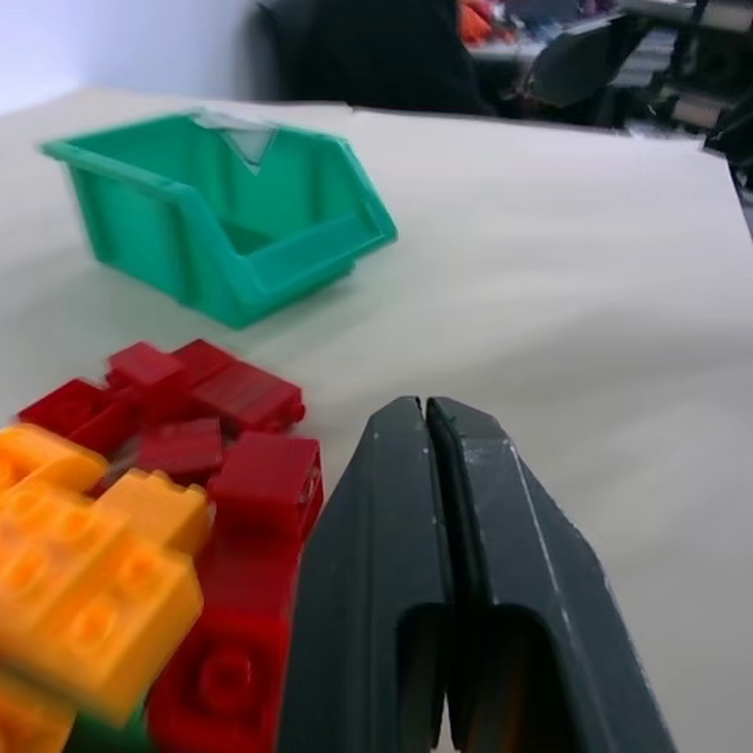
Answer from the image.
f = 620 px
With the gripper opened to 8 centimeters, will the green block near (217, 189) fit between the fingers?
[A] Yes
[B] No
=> B
